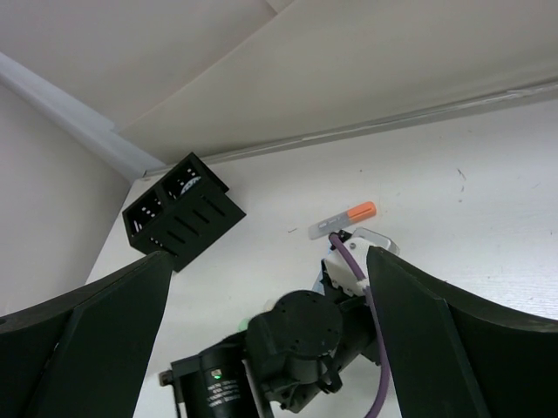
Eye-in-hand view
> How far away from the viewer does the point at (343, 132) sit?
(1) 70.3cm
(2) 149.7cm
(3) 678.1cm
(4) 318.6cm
1
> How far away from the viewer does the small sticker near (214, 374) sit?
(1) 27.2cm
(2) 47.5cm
1
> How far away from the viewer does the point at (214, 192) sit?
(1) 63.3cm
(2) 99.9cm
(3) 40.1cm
1
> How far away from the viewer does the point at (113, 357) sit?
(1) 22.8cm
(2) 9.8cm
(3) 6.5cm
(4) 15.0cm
2
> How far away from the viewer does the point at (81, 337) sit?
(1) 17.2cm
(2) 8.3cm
2
